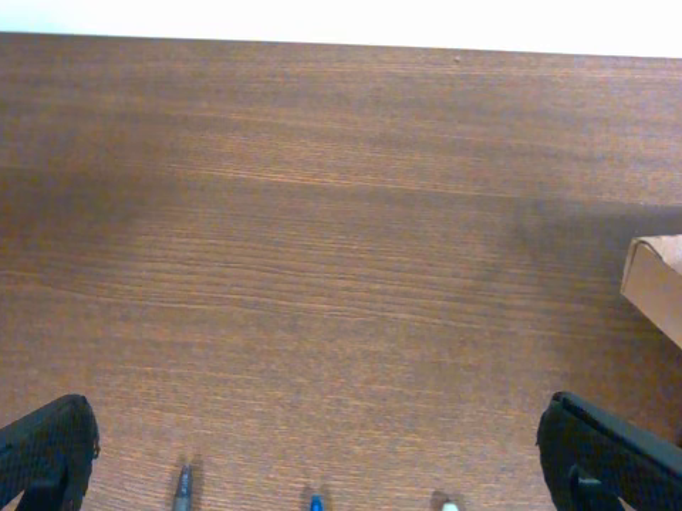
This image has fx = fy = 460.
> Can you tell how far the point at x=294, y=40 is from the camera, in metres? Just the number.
0.420
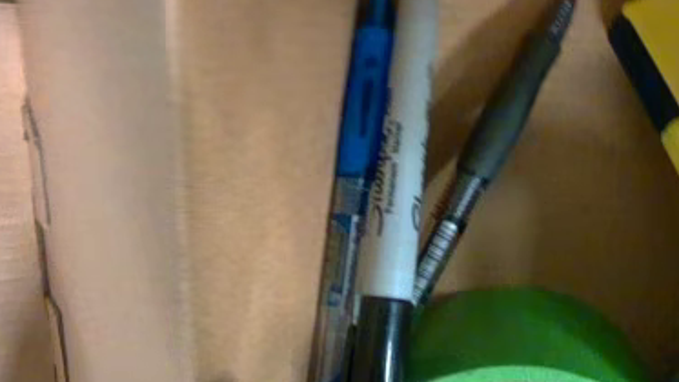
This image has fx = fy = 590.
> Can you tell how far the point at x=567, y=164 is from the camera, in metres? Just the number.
0.163
